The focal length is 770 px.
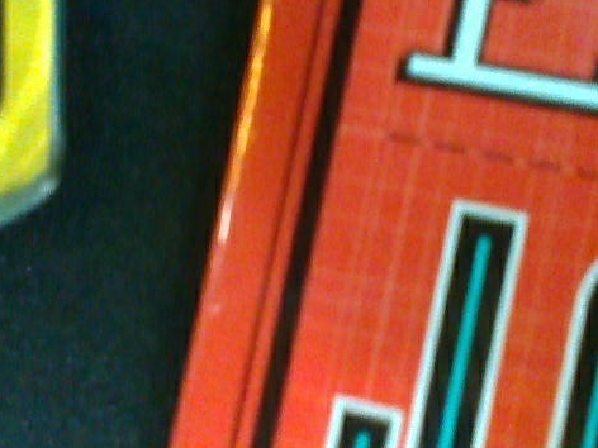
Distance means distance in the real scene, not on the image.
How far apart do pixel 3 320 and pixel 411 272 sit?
0.040 meters

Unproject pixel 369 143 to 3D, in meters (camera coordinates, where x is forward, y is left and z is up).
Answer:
(0.064, -0.006, 0.007)

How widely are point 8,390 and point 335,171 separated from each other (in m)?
0.039

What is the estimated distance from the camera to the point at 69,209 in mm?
75

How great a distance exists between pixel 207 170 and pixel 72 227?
0.014m

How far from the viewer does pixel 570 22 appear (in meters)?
0.062

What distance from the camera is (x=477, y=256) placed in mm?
63

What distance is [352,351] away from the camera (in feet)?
0.210

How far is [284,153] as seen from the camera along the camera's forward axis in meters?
0.065

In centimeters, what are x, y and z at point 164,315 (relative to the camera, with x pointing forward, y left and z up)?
(7.5, 1.3, -0.9)

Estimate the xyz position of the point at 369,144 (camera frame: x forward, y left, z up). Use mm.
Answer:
(64, -6, 7)

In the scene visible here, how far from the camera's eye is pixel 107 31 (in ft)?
0.245

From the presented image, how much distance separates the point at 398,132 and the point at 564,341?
22 millimetres

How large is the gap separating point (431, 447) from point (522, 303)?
0.014 meters

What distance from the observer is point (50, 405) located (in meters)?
0.076

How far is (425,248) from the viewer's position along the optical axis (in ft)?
0.207

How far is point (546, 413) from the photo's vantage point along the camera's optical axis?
0.205 ft
